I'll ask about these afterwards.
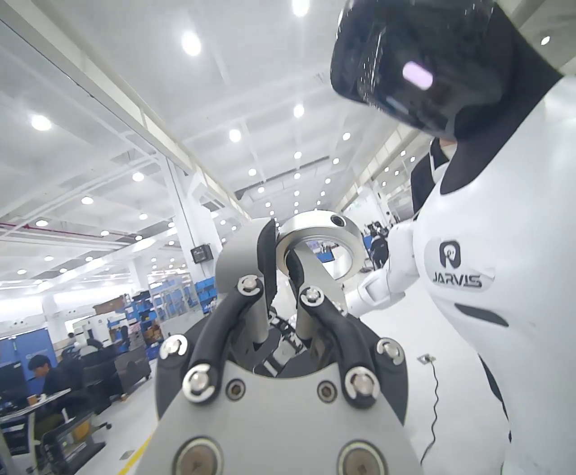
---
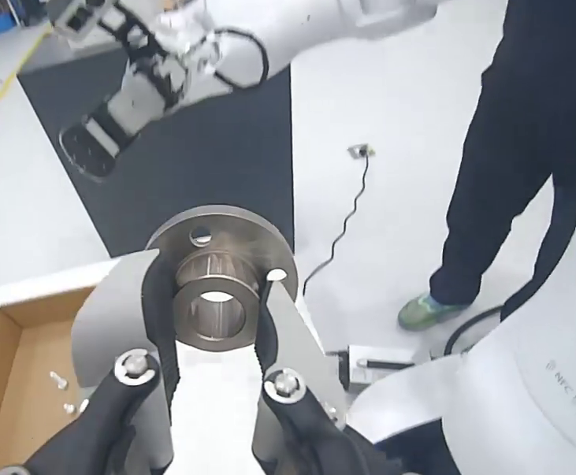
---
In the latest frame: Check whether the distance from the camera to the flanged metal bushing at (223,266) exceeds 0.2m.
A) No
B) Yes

A

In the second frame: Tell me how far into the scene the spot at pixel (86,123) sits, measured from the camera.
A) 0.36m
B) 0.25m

A

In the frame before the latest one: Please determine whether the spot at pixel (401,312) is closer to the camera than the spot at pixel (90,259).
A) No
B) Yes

B

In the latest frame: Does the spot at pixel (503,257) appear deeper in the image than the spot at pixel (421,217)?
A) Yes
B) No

B

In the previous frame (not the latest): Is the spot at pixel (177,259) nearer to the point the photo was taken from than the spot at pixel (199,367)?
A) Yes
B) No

B

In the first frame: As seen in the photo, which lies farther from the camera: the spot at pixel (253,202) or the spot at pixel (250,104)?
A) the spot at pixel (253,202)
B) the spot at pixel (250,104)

A

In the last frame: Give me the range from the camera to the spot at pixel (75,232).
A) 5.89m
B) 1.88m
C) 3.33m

B

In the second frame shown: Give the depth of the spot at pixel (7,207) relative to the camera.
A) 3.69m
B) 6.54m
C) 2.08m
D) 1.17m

C

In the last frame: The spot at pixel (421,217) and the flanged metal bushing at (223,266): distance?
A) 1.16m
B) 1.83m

B

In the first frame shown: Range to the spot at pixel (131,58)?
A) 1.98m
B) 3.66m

B

